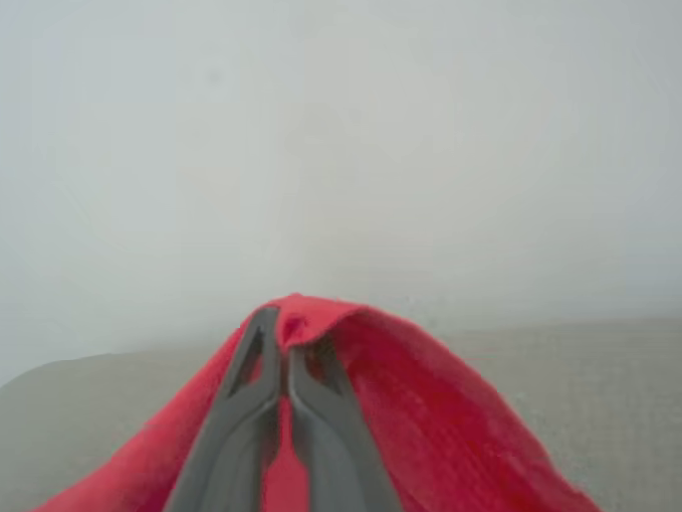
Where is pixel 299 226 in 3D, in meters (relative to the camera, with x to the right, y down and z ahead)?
(-0.047, -0.033, 0.563)

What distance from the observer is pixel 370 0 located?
1.463 ft

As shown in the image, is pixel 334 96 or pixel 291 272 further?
pixel 291 272

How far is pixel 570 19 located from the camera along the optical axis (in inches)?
16.09

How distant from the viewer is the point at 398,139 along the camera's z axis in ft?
1.600

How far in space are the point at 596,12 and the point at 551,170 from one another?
123 mm

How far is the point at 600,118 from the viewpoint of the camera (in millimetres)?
430

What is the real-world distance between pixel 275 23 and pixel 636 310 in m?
0.439

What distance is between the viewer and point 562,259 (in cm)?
48.8

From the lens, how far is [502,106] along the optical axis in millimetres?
449

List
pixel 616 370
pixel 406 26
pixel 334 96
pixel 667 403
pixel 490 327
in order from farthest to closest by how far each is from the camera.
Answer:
pixel 490 327 → pixel 334 96 → pixel 406 26 → pixel 616 370 → pixel 667 403

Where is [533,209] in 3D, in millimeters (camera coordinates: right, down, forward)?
(180, -42, 478)

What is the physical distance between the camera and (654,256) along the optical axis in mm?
461

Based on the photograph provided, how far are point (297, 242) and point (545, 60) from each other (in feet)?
0.975

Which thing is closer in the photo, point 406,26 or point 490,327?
point 406,26

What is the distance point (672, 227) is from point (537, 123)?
0.150 metres

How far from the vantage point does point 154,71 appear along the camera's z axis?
1.765 ft

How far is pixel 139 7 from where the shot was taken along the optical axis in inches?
20.18

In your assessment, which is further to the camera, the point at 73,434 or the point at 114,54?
the point at 114,54

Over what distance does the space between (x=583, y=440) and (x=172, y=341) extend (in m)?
0.580

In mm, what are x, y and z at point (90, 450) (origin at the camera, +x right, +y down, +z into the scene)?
(-245, 189, 444)

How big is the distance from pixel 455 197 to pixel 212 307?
35.4cm

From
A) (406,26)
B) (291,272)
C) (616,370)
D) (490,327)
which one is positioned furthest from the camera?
(291,272)
